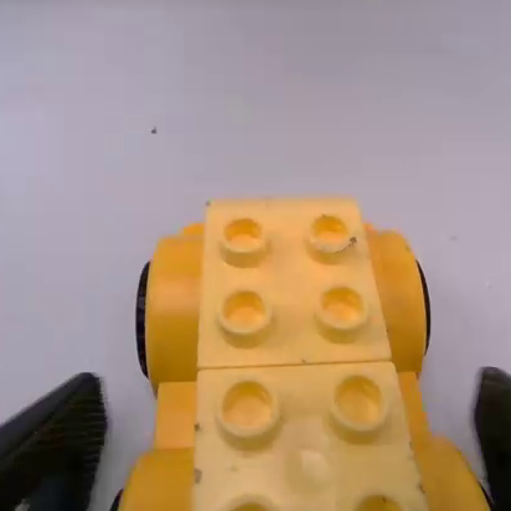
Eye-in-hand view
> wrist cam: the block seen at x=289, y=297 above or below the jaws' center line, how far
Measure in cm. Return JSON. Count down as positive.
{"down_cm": -2.5}
